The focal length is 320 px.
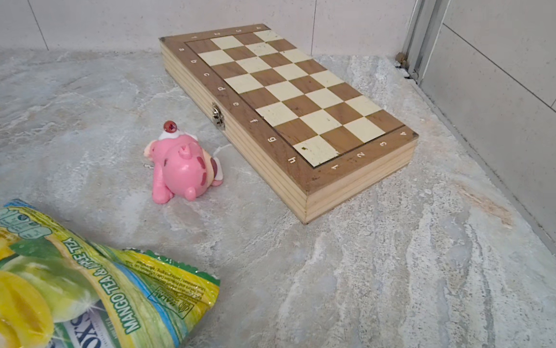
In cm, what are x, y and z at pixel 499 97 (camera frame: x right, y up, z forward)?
(24.0, 7.7, 32.2)

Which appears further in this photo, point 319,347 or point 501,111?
point 501,111

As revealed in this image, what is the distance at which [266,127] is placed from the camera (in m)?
0.259

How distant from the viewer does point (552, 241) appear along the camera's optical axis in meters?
0.268

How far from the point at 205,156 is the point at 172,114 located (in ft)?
0.334

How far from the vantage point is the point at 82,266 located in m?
0.183

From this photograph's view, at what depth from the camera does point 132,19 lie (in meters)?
0.416

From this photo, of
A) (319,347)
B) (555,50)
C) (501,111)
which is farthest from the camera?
(501,111)

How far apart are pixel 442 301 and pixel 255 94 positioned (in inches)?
8.36

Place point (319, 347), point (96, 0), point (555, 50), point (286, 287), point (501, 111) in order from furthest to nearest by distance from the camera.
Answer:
point (96, 0) → point (501, 111) → point (555, 50) → point (286, 287) → point (319, 347)

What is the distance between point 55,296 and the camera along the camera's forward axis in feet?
0.543

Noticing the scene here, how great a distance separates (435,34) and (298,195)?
0.321 m

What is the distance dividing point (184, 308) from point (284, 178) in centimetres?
10.1

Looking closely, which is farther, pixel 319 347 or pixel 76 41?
pixel 76 41

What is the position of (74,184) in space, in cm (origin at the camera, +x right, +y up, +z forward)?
(-13.9, -0.8, 25.3)

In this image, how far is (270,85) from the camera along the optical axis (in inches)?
12.09

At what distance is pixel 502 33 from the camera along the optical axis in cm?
31.5

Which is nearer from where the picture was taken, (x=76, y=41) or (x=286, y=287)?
(x=286, y=287)

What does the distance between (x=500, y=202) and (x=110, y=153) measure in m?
0.327

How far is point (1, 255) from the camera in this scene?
18.2 cm

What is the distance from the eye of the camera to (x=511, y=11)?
0.997ft

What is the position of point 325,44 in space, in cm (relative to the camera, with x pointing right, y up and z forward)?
(7.0, 17.1, 46.7)

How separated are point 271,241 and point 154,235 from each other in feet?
0.245
